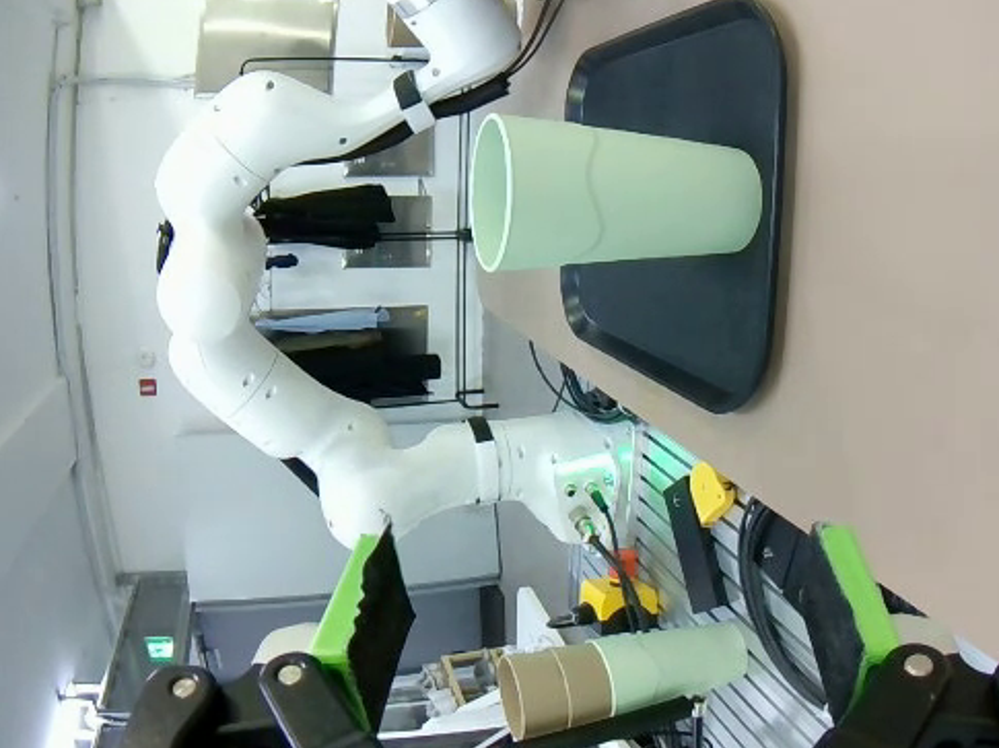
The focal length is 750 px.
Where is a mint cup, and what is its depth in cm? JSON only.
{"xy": [565, 194], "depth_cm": 37.4}
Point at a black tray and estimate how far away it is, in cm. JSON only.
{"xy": [701, 73], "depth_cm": 48.3}
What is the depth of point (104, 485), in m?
3.634
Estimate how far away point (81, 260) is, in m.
3.460
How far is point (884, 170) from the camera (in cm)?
33.8
